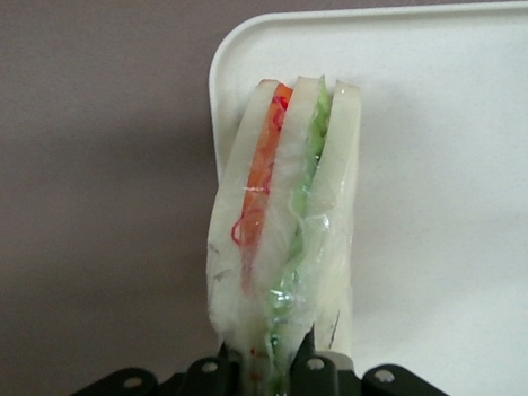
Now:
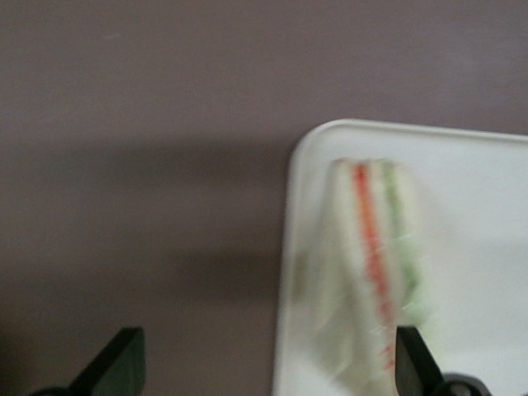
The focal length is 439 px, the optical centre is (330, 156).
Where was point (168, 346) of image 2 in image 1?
[108, 337]
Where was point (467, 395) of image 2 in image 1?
on the gripper
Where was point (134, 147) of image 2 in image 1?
[14, 99]
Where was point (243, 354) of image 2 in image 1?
[198, 336]
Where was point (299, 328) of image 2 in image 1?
hidden
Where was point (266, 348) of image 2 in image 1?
hidden
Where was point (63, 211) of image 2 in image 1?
out of view
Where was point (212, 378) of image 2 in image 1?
[167, 368]
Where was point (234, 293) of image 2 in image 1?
[173, 265]
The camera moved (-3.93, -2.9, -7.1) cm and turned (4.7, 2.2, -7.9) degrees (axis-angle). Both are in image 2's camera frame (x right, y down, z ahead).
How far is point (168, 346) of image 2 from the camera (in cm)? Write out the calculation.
Same point in image 1: (108, 337)
Lens distortion: small
Corrected for the turn = (108, 337) rotated by (-4.7, -2.2, 7.9) degrees = (51, 349)
Shift in x = 51 − 168 = -117 px
Pixels from centre = 51 − 330 = -279 px
Depth = (focal length × move right − pixels from centre × move ahead) / shift = (439 × (-3.93) − (-279) × (-7.1)) / (-117) = (-1725.27 − 1980.9) / (-117) = -3706.17 / (-117) = 31.7 cm
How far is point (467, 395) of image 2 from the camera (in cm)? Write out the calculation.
Same point in image 1: it moves with the camera, so can't triangulate
Estimated depth ≈ 10.1 cm
